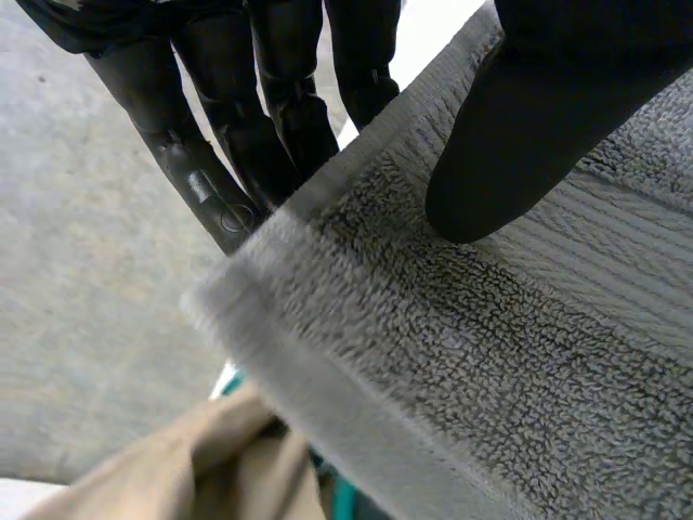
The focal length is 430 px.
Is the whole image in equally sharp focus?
No, parts of it are sharp, but the tan fabric and the nearest towel corner are blurry.
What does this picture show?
A black robotic hand holds the edge of a gray terry towel above a speckled gray surface, with some tan fabric at the bottom of the view.
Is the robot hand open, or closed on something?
Closed on a towel
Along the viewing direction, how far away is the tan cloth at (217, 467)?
20.0 cm
